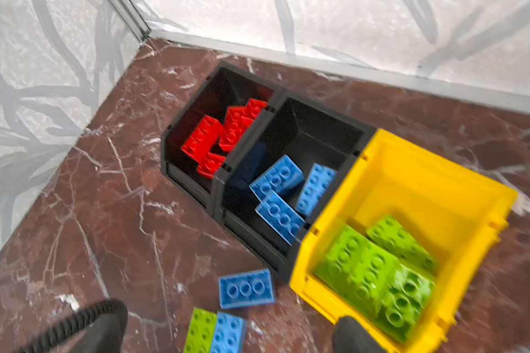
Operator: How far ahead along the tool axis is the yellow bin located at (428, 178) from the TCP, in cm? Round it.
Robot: 21
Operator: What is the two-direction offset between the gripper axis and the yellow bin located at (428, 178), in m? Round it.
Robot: 0.21 right, 0.08 down
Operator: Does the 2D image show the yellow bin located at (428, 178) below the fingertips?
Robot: no
